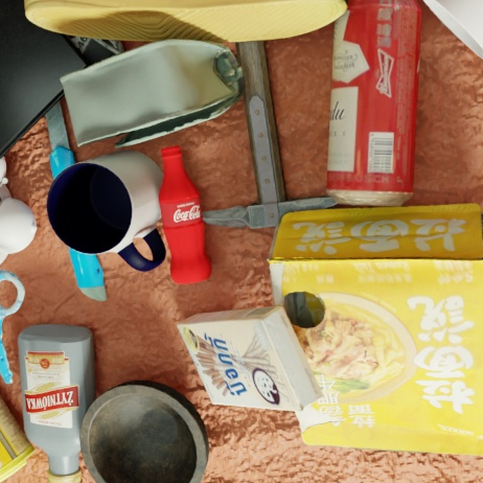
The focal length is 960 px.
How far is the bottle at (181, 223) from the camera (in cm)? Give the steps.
Opposite edges: (171, 146), (193, 283)
True span ≈ 12.1 cm
Apparent span = √((193 - 171)² + (283 - 146)²) = 139 px
Depth = focal length × true span / apparent span = 960 × 12.1 / 139 = 83.6 cm
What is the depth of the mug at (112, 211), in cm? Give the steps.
Opposite edges: (135, 150), (135, 269)
True span ≈ 10.5 cm
Apparent span = 269 - 150 = 119 px
Depth = focal length × true span / apparent span = 960 × 10.5 / 119 = 84.7 cm
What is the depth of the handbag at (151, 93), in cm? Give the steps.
Opposite edges: (69, 119), (238, 63)
True span ≈ 14.8 cm
Apparent span = √((238 - 69)² + (119 - 63)²) = 178 px
Depth = focal length × true span / apparent span = 960 × 14.8 / 178 = 79.8 cm
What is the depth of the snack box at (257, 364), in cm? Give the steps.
Opposite edges: (177, 324), (320, 396)
True span ≈ 13.6 cm
Apparent span = √((320 - 177)² + (396 - 324)²) = 160 px
Depth = focal length × true span / apparent span = 960 × 13.6 / 160 = 81.6 cm
